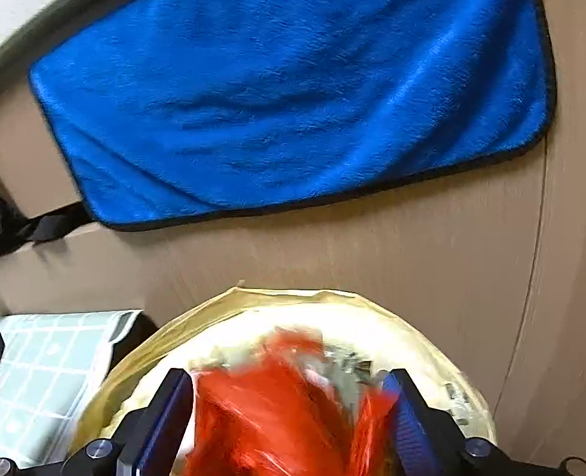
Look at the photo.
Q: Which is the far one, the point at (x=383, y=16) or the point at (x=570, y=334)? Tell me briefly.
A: The point at (x=570, y=334) is the more distant one.
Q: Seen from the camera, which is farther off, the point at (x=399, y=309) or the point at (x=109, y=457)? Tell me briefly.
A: The point at (x=399, y=309) is the farther one.
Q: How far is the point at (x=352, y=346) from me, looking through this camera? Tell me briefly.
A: Somewhere near 9.2in.
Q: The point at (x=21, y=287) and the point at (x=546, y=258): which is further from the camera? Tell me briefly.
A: The point at (x=21, y=287) is deeper.
